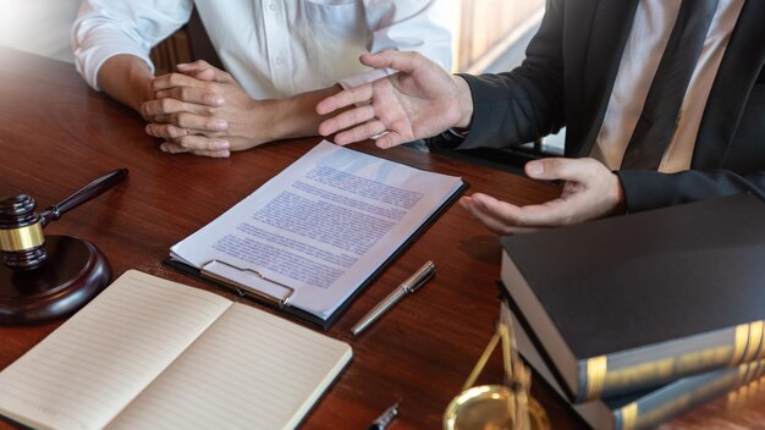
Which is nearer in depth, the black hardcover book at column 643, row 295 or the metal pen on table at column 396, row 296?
The black hardcover book.
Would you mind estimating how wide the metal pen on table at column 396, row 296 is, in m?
Around 0.011 meters.
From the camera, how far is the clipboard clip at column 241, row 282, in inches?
Around 40.8 inches.
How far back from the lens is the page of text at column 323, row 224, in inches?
Around 44.1 inches.
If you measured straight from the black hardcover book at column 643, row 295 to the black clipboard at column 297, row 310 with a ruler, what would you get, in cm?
Around 32.0 centimeters.
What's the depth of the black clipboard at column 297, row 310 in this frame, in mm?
Around 1006 millimeters.
